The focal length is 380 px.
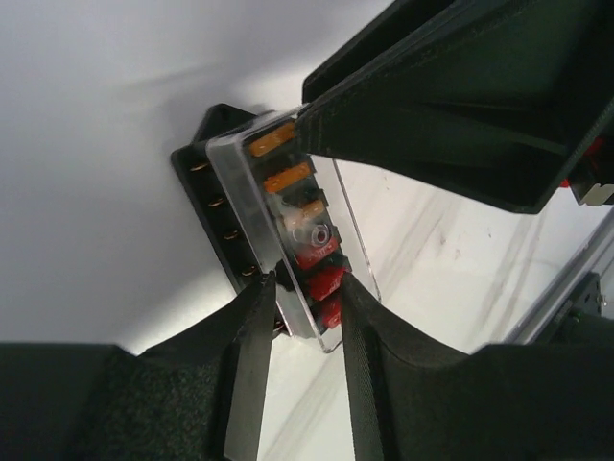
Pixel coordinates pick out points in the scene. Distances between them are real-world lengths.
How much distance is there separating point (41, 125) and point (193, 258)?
0.07 m

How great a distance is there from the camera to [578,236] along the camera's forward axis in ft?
1.41

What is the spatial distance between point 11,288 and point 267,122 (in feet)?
0.35

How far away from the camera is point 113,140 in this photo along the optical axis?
138 mm

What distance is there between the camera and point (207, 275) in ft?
0.54

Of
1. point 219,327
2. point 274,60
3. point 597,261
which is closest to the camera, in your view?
point 219,327

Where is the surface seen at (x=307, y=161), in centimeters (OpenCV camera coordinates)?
(0.0, -2.8, 15.0)

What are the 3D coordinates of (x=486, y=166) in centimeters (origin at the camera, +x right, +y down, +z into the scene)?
(5.8, -2.1, 12.0)

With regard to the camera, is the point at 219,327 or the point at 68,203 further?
the point at 68,203

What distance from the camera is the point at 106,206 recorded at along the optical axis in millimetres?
139

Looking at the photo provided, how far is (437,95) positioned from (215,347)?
0.09 metres

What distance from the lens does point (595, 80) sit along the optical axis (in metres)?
0.09

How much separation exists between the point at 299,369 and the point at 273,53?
0.522ft

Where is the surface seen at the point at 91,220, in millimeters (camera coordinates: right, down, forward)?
(-79, -4, 136)

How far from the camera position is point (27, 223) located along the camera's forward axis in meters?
0.12

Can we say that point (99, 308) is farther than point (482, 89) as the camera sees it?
Yes

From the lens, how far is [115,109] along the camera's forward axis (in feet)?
0.45

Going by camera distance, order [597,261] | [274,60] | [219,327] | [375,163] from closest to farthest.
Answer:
1. [219,327]
2. [375,163]
3. [274,60]
4. [597,261]

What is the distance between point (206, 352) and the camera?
0.241ft

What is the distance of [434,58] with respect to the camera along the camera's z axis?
99 millimetres

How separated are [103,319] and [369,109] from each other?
12.2 cm

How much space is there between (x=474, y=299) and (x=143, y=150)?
0.27 m

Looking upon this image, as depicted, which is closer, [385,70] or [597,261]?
[385,70]
